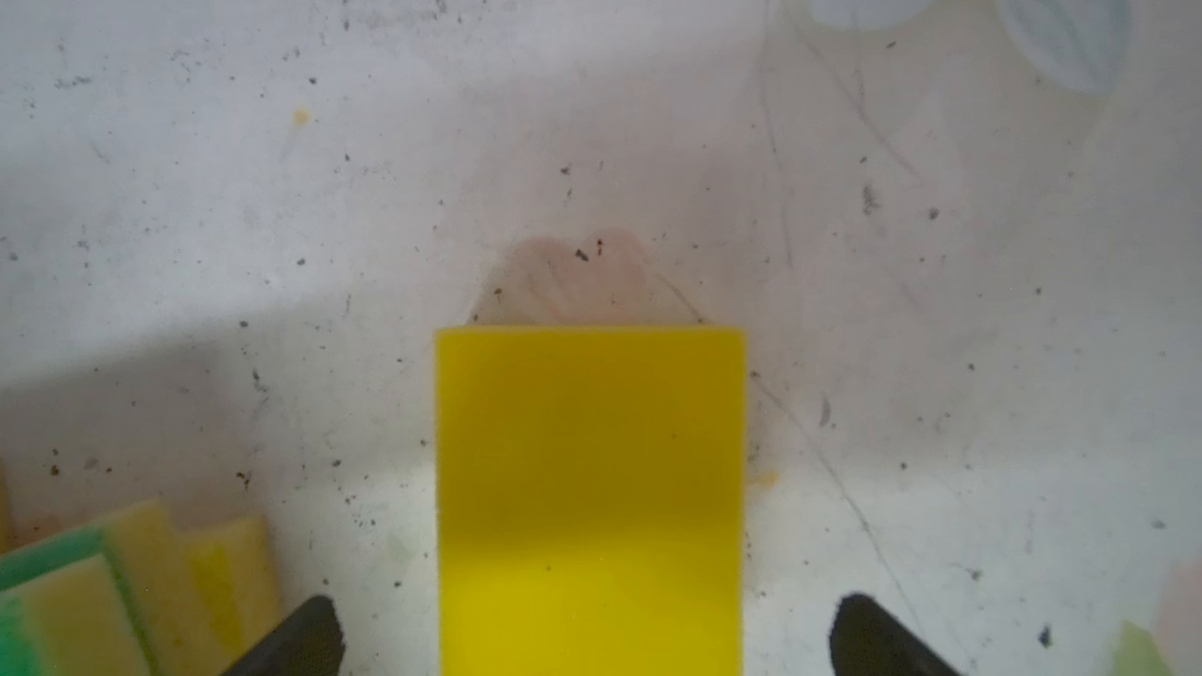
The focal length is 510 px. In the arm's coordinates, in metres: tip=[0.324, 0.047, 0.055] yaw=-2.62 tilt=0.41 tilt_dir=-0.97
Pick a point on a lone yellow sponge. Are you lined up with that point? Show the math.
Lone yellow sponge: pixel (590, 521)
Spot straight below the gripper: (594, 563)
Error right in the picture ~ -0.001 m
Error up in the picture ~ 0.009 m
Picture right, in the arm's axes = (cos(yaw), sin(yaw)) = (cos(-2.62), sin(-2.62)) = (-0.867, -0.498)
Picture up, in the arm's axes = (-sin(yaw), cos(yaw)) = (0.498, -0.867)
Move = error right * picture right + error up * picture up = -0.001 * (-0.867, -0.498) + 0.009 * (0.498, -0.867) = (0.005, -0.007) m
New position = tip + move = (0.324, 0.047) + (0.005, -0.007) = (0.329, 0.040) m
Length of the move = sqrt(0.005**2 + (-0.007)**2) = 0.009 m
Lined up (within 0.02 m)? 0.009 < 0.02, so yes
